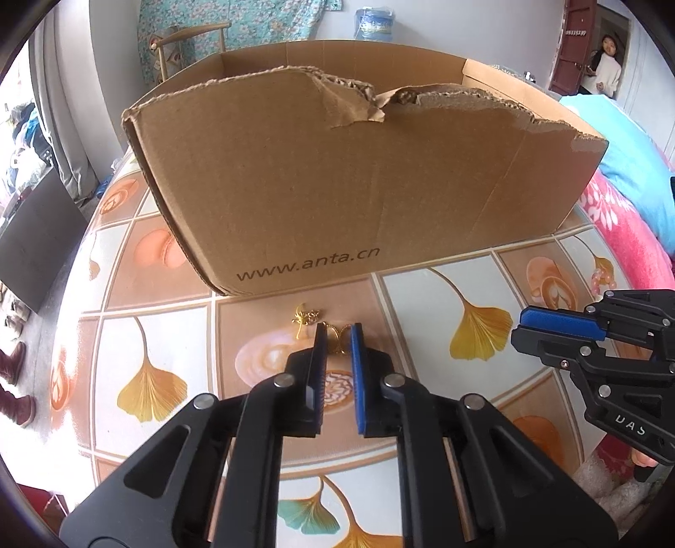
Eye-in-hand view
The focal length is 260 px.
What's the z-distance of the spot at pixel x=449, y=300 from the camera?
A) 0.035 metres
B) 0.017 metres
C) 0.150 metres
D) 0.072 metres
C
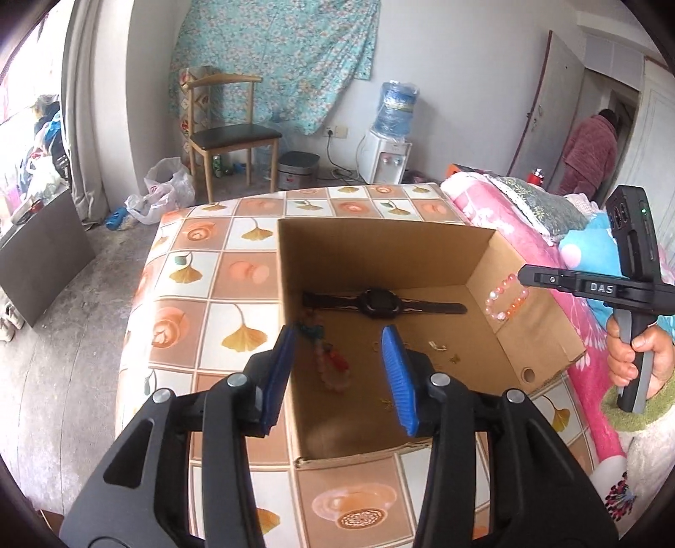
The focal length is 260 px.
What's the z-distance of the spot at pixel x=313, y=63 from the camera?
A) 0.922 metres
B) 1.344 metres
B
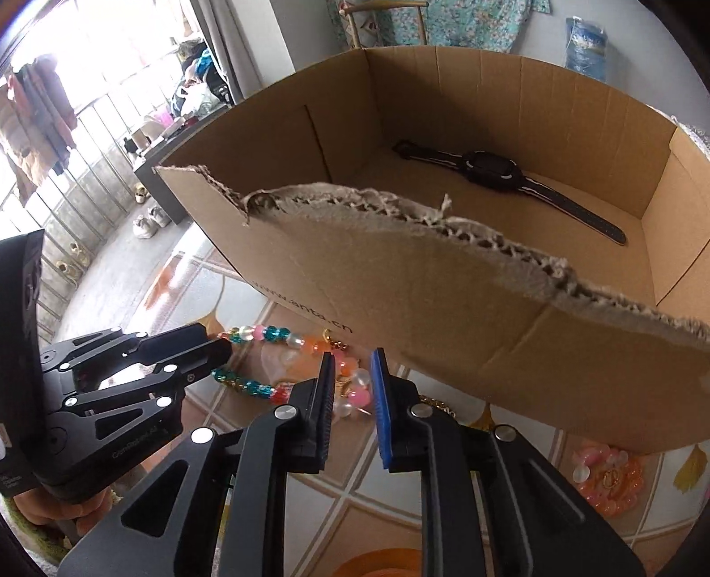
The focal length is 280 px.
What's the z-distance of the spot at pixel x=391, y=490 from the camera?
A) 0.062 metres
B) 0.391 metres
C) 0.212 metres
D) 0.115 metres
D
